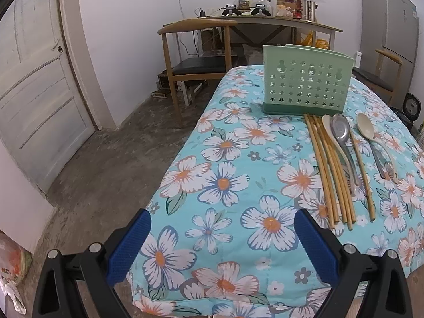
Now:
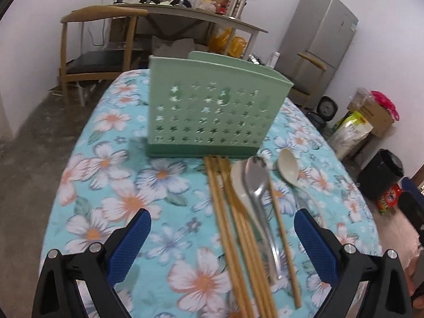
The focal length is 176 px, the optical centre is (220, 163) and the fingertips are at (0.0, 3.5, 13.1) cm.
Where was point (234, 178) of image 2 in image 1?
[325, 126]
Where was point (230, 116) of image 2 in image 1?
[318, 84]
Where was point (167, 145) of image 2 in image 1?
[278, 105]
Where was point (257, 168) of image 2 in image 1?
[340, 121]
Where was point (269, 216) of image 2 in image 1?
[351, 152]
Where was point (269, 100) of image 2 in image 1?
[341, 72]
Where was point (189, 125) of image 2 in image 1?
[292, 90]
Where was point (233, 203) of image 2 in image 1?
[325, 139]
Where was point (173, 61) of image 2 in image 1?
[277, 47]
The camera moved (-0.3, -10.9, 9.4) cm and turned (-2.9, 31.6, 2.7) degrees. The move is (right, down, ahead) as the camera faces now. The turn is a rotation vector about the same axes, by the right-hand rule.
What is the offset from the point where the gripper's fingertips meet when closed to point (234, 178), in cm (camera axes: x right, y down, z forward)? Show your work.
Match in image 1: (325, 126)
Lens distortion: too large to triangulate
Depth ≈ 22.5 cm
Right of the camera = (x - centre x) × depth / focal length = (234 - 220) × 22.5 / 176 = 1.8 cm
Down from the camera = (y - centre y) × depth / focal length = (178 - 163) × 22.5 / 176 = 1.9 cm
Offset = (right, down, depth) - fingertips = (1.8, 1.9, 22.5) - (0.0, 3.5, 13.1) = (1.8, -1.6, 9.4) cm
Between the fingers? no
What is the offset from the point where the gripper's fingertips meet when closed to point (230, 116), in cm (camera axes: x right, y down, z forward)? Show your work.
Match in image 1: (318, 84)
Lens distortion: too large to triangulate
Depth ≈ 22.8 cm
Right of the camera = (x - centre x) × depth / focal length = (230 - 220) × 22.8 / 176 = 1.3 cm
Down from the camera = (y - centre y) × depth / focal length = (116 - 163) × 22.8 / 176 = -6.1 cm
Offset = (right, down, depth) - fingertips = (1.3, -6.1, 22.8) - (0.0, 3.5, 13.1) = (1.3, -9.6, 9.7) cm
Between the fingers? no
